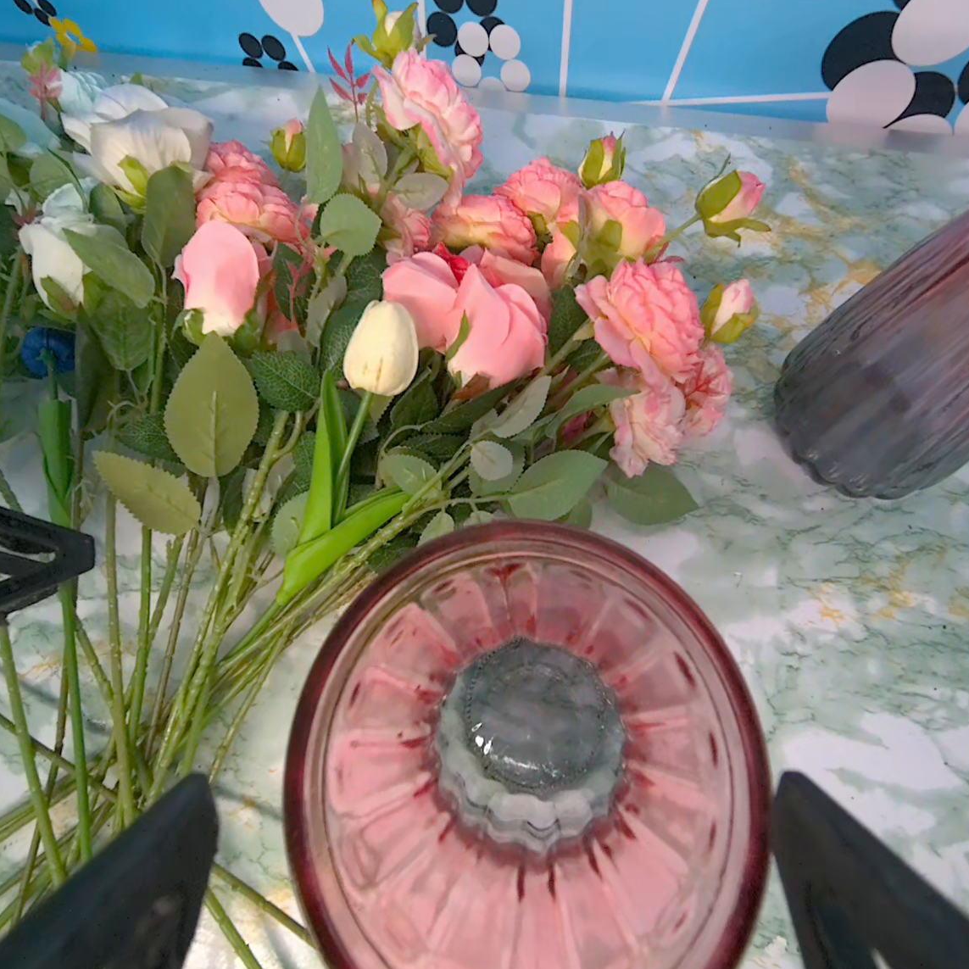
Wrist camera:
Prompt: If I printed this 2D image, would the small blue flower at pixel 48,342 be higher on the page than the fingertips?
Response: Yes.

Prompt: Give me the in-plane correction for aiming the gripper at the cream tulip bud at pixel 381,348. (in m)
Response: Relative to where the gripper currently aims, the cream tulip bud at pixel 381,348 lies 0.050 metres to the left and 0.017 metres up.

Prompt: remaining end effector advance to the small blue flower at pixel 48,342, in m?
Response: Along where the gripper points, the separation between its tips and the small blue flower at pixel 48,342 is 0.328 metres.

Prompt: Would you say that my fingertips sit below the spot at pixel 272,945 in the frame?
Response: No.

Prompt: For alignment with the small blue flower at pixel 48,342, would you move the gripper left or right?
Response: With respect to the fingers, the small blue flower at pixel 48,342 is located on the left.

